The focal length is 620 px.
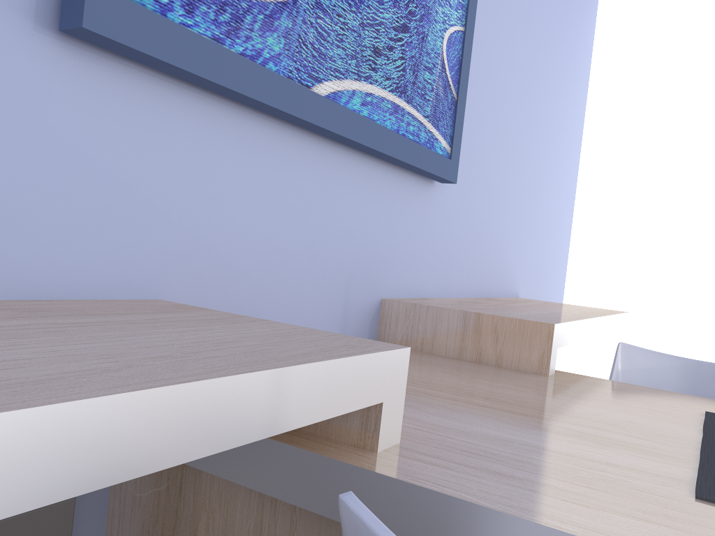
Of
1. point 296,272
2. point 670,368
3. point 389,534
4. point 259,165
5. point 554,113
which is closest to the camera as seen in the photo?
point 389,534

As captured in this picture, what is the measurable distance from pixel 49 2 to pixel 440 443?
0.77 m

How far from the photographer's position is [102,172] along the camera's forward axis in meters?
0.90

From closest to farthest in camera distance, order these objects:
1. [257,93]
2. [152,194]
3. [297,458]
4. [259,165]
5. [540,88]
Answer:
[297,458], [152,194], [257,93], [259,165], [540,88]

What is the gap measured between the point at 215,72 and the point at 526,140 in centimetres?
191

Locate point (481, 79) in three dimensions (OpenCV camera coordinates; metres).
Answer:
(0.42, -0.65, 2.12)

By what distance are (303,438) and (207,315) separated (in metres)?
0.24

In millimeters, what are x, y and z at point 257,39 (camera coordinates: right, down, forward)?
(-170, -388, 1050)

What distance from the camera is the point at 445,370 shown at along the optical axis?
4.44 feet

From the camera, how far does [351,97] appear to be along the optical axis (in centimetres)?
132

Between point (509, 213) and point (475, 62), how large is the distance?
701 mm

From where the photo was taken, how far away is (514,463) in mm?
750

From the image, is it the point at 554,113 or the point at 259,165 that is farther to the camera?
the point at 554,113

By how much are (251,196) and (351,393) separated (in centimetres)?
62

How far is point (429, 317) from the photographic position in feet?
5.25

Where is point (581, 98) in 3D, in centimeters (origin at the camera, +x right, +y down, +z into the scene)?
(124, -93, 341)

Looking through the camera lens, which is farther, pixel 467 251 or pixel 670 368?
pixel 467 251

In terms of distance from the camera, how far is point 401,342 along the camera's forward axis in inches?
64.5

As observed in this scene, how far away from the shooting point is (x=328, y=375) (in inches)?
24.5

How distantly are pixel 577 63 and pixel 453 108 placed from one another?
1824mm

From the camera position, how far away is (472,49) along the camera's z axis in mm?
2025

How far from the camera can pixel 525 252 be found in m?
2.79

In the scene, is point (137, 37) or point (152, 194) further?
point (152, 194)
